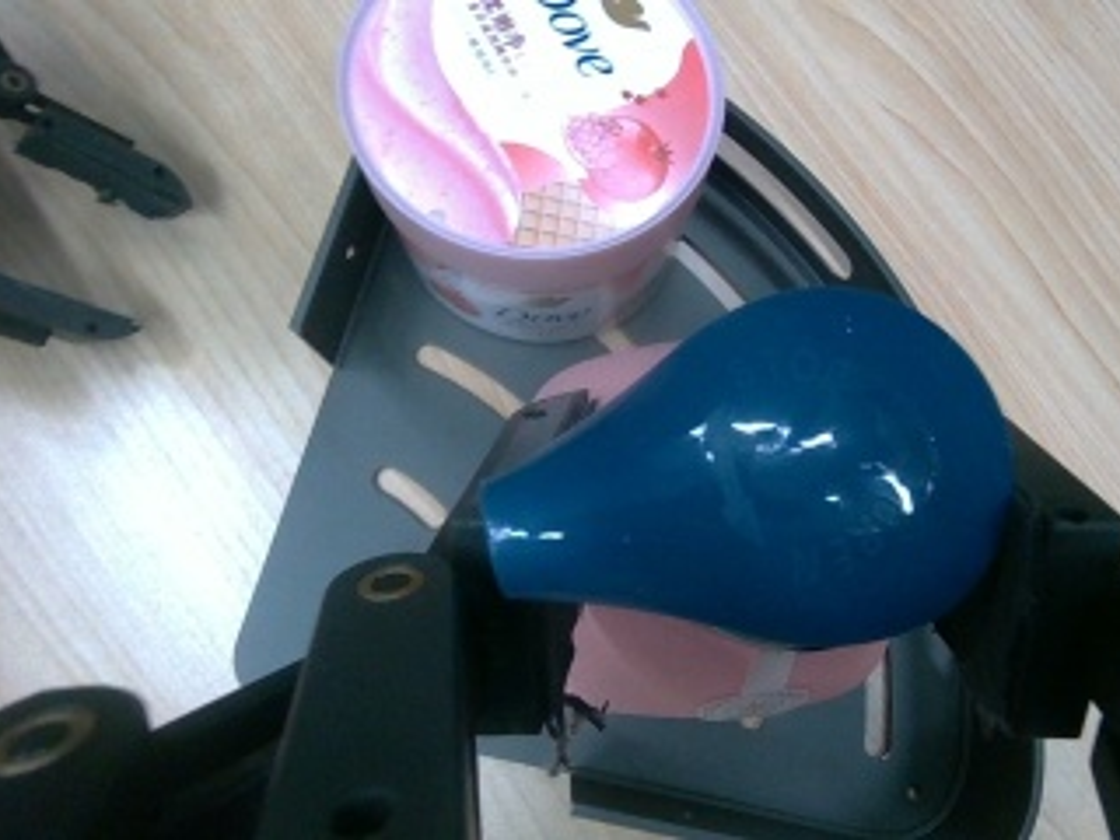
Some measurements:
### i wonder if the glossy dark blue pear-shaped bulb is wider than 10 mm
yep

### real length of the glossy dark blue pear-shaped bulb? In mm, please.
around 50 mm

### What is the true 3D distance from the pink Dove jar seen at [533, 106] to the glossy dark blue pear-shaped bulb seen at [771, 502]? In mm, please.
around 150 mm

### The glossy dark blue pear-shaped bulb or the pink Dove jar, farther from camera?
the pink Dove jar

